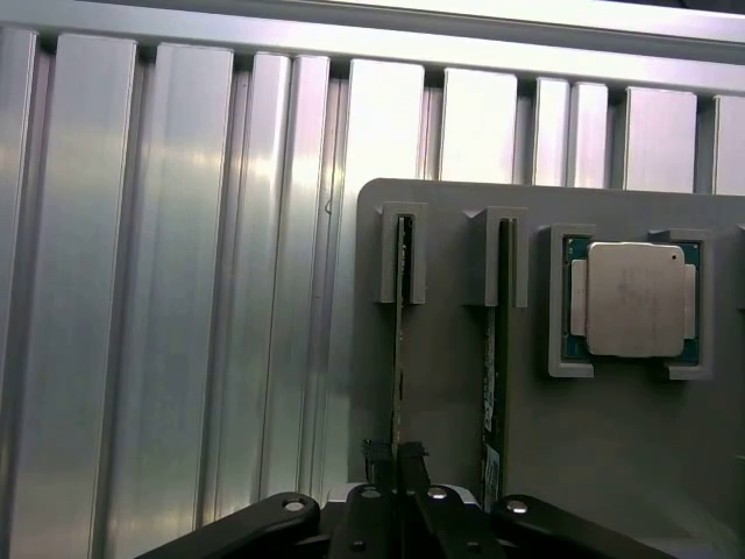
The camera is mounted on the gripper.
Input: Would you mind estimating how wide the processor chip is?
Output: approximately 0.052 m
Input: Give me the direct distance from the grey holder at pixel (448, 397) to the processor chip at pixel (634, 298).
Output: approximately 0.079 m
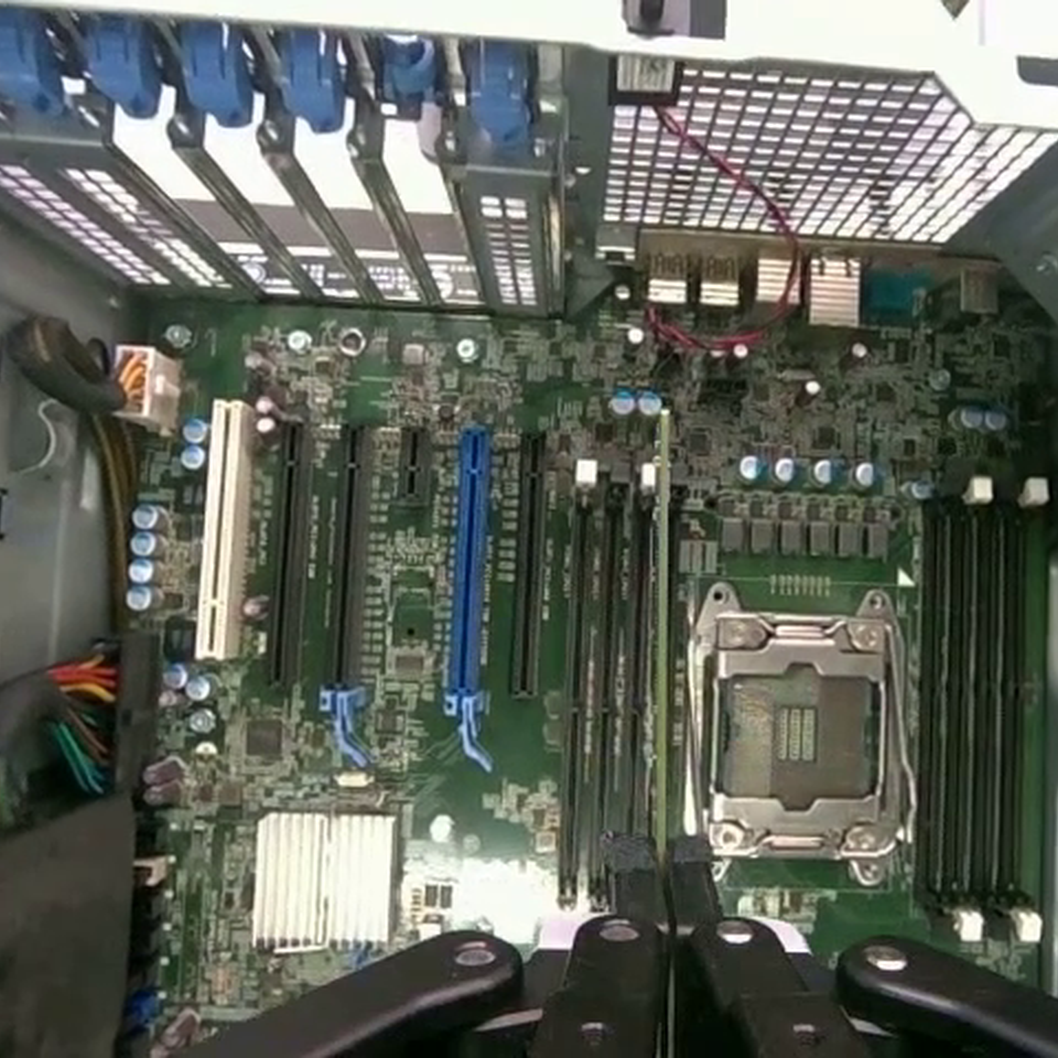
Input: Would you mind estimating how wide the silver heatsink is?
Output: approximately 0.046 m
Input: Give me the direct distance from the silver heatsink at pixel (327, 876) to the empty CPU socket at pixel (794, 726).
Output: approximately 0.165 m
